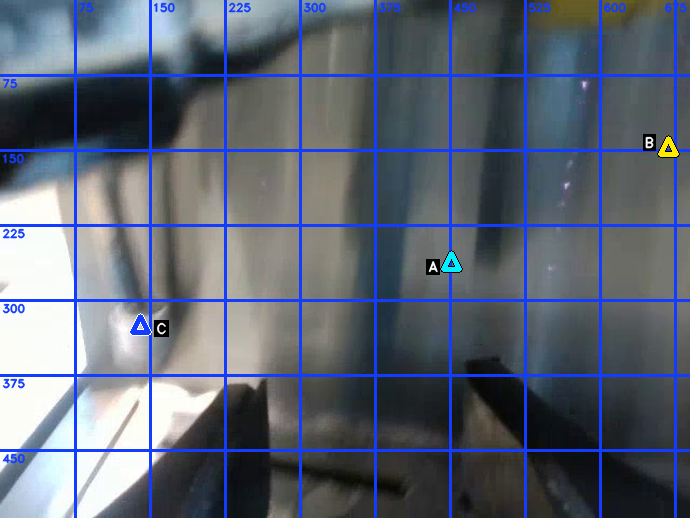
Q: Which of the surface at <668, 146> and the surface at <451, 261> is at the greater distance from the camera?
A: The surface at <451, 261>.
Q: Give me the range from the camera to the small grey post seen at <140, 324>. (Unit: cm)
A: 16.6 centimetres.
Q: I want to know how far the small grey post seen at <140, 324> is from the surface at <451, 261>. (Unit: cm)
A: 7.9 centimetres.
